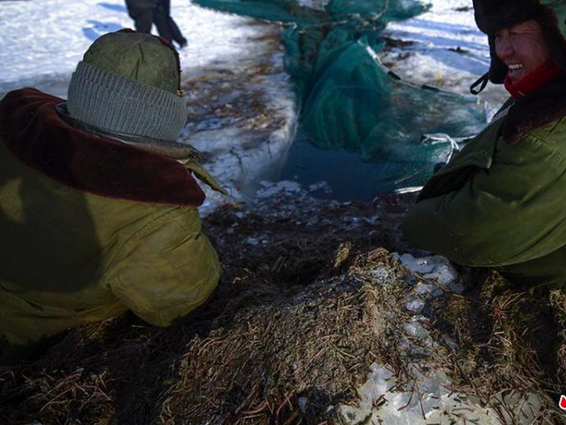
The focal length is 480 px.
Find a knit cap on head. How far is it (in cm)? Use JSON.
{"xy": [129, 87], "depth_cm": 99.9}
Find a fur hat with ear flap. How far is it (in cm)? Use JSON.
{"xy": [555, 12], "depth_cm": 99.3}
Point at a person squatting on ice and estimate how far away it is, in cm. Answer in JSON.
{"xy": [559, 146], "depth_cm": 98.4}
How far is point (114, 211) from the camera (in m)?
0.984
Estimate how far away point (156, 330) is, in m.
1.185
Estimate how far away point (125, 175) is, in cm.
97.3
